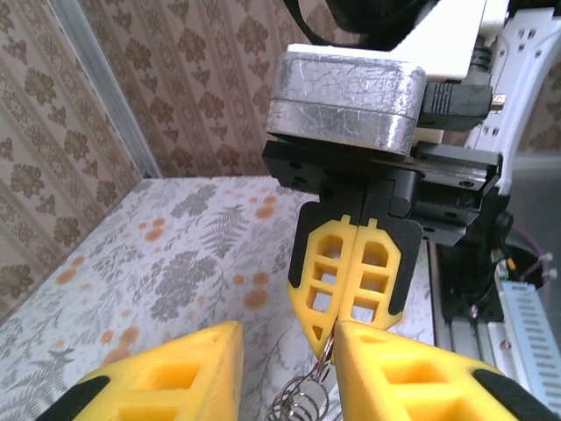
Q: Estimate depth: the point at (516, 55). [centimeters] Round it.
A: ~37 cm
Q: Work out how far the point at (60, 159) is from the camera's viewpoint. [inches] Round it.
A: ~29 in
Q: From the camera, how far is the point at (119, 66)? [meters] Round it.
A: ~0.80 m
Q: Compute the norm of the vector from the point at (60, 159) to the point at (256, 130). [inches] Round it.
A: ~17 in
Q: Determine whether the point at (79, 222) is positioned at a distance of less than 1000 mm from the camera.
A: yes
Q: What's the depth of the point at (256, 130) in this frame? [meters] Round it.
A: ~0.82 m
